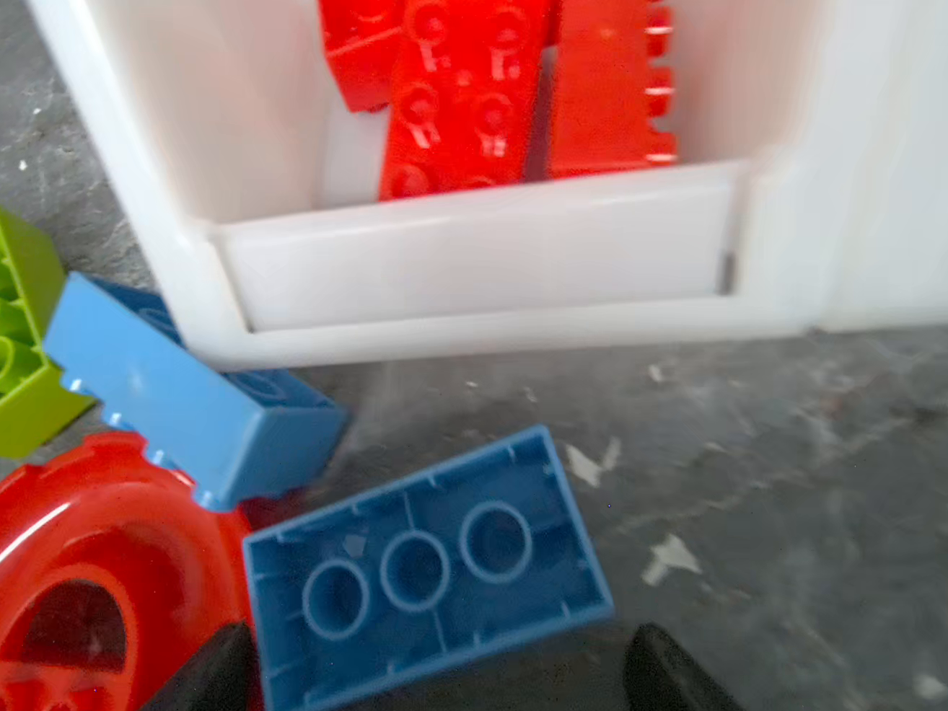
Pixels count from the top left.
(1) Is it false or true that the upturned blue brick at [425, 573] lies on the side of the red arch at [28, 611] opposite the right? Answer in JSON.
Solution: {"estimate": "false"}
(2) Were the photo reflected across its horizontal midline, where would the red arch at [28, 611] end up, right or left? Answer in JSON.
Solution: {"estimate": "left"}
